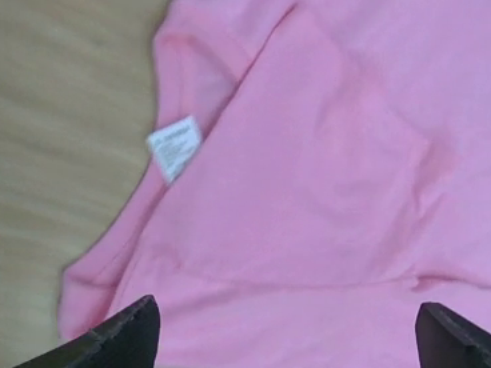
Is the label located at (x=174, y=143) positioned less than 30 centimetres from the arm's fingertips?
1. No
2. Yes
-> 2. Yes
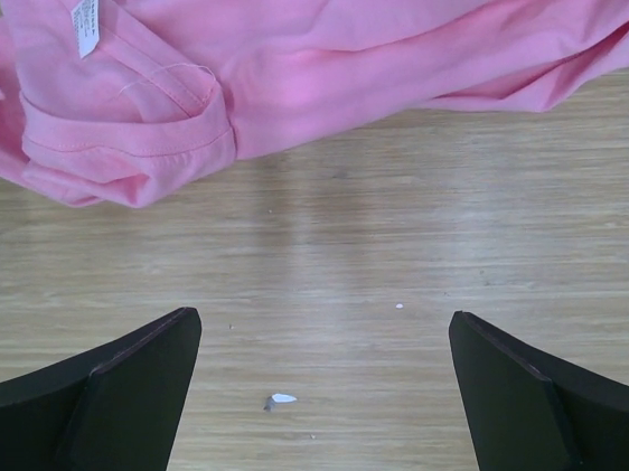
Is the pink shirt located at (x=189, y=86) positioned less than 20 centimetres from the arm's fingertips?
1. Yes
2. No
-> 1. Yes
